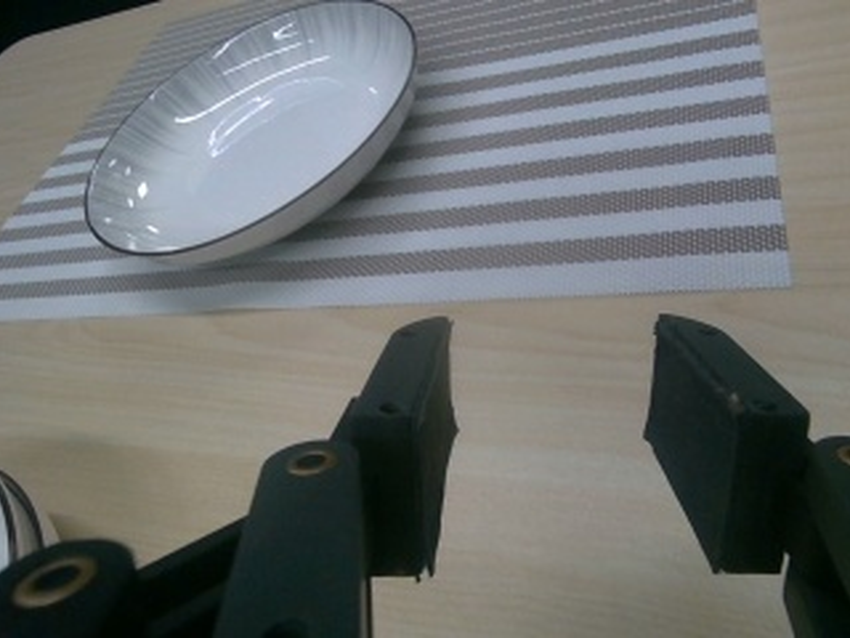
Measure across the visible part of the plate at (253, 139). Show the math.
True size ≈ 17.7 cm
Edge pixels: (102, 240), (413, 32)
Size in the image = √((413 − 102)² + (240 − 32)²) = 374 px
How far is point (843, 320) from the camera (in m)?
0.17
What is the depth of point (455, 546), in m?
0.17
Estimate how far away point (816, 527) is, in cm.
6.6
